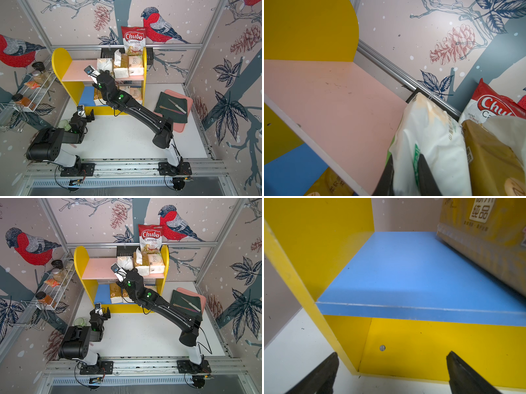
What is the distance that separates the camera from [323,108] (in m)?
0.151

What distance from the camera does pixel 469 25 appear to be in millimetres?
361

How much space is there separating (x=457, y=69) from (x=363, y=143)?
42.6 cm

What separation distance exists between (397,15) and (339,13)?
30.3cm

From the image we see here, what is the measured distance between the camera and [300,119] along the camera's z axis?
128 millimetres

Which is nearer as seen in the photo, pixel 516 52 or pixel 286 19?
pixel 286 19

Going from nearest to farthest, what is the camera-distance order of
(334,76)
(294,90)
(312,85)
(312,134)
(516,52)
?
(312,134), (294,90), (312,85), (334,76), (516,52)

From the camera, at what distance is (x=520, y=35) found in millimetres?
317

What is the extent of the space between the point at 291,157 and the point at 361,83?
28.6 centimetres

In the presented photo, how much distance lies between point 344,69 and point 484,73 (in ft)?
1.529

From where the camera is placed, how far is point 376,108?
0.670 feet

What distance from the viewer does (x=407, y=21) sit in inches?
17.02

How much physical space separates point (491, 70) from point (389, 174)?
48.9cm

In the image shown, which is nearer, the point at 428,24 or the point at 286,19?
the point at 286,19

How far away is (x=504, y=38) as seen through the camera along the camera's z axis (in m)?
0.335

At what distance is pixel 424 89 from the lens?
16.98 inches

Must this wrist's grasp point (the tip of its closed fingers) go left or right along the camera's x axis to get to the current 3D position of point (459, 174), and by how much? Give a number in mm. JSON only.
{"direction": "right", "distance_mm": 50}

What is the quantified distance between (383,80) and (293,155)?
0.372m

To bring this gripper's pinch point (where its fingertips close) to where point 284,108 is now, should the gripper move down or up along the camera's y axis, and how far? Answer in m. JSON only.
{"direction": "up", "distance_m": 0.040}

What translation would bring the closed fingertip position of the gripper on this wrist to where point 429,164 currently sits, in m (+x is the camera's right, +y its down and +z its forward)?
(0.021, 0.006, 0.002)

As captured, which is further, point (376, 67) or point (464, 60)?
point (376, 67)

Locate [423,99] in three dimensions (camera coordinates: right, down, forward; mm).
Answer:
(37, 2, 138)

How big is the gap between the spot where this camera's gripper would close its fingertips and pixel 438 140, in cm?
4.2

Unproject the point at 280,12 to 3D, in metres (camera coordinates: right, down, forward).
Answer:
(-0.147, -0.102, 0.156)

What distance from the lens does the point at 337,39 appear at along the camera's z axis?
238 millimetres

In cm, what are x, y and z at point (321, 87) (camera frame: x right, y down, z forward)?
(-11.0, -1.5, 17.8)

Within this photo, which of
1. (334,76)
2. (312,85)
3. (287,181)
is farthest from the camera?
(287,181)
